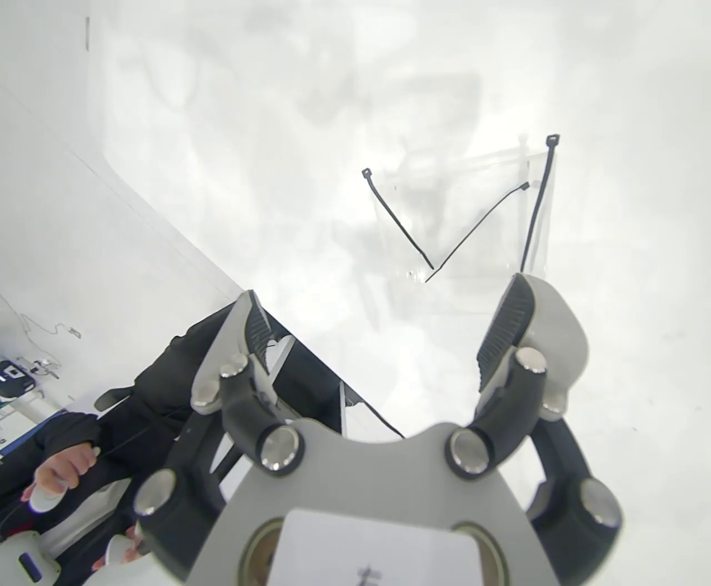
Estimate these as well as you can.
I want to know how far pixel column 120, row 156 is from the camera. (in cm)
24 centimeters

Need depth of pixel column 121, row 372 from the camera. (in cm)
219 centimeters

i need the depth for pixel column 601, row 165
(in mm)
142 millimeters

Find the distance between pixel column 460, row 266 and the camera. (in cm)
19 centimeters

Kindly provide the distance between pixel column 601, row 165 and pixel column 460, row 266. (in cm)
10 centimeters

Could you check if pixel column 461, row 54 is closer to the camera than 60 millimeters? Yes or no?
no

